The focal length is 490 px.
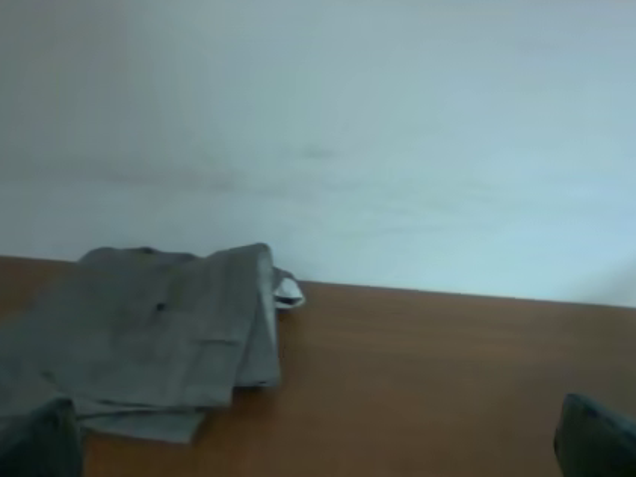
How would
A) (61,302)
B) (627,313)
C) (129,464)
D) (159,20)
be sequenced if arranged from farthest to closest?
1. (627,313)
2. (159,20)
3. (61,302)
4. (129,464)

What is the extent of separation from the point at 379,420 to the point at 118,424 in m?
0.208

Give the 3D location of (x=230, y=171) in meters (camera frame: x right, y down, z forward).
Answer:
(-0.107, -0.082, 0.604)

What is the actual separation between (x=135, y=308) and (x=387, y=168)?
323 mm

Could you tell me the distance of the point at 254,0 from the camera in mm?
537

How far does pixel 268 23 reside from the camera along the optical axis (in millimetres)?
544

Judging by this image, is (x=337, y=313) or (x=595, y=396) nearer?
(x=595, y=396)

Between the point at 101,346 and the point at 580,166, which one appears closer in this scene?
the point at 101,346

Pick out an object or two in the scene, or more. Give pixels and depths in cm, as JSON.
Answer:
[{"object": "white wall", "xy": [443, 127], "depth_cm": 56.6}]

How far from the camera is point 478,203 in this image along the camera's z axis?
23.35 inches

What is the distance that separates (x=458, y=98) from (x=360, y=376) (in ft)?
1.069

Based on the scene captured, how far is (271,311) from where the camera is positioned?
1.541 feet

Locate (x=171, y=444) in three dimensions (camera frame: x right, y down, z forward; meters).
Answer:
(-0.112, 0.158, 0.372)

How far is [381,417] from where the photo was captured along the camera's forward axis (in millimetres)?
412

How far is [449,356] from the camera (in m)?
0.501

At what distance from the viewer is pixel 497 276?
0.624 m

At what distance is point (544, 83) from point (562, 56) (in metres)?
0.032

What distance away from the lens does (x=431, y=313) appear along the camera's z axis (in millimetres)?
585
